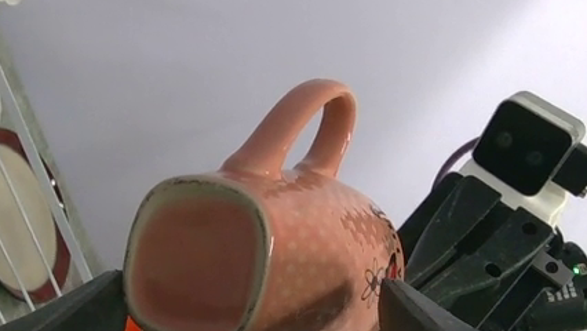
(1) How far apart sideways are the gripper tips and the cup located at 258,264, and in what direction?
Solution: 0.003 meters to the right.
